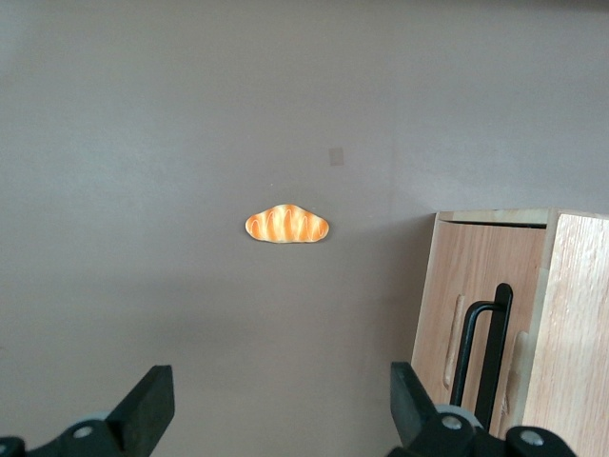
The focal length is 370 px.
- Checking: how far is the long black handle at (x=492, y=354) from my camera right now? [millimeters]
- It's about 367 millimeters away.
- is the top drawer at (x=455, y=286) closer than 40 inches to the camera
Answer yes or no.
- yes
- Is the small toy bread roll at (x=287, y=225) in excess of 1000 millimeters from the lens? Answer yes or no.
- no
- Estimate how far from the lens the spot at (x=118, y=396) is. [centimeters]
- 65.2 centimeters from the camera.
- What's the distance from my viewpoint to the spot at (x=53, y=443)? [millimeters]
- The depth is 101 millimeters.
